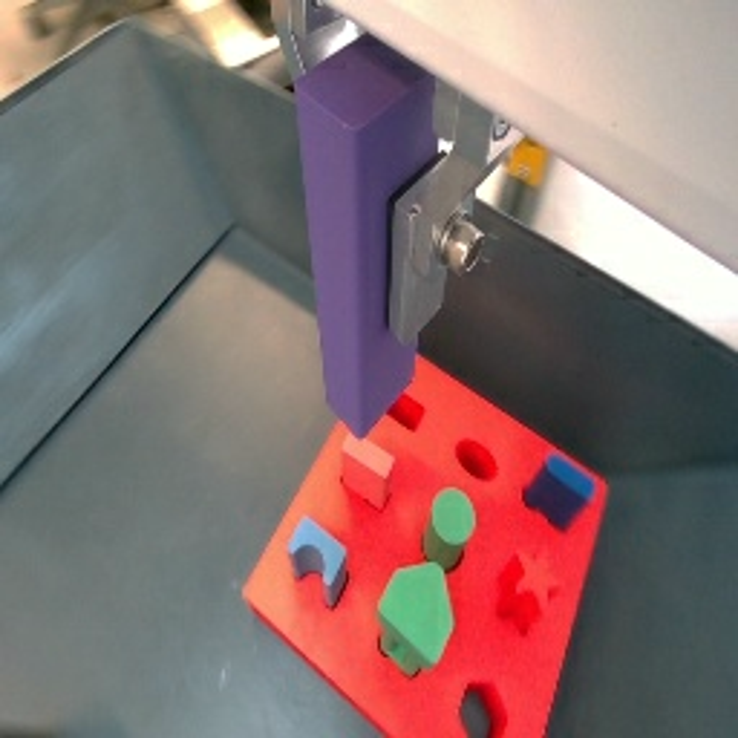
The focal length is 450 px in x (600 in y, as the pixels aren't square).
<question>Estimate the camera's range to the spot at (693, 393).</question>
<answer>The spot at (693, 393) sits about 36.7cm away.</answer>
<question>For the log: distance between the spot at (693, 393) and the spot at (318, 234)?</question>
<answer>Straight line: 37.4cm.</answer>
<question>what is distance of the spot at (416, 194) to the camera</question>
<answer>Its depth is about 11.6cm.</answer>
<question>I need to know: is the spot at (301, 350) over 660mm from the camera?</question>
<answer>no</answer>
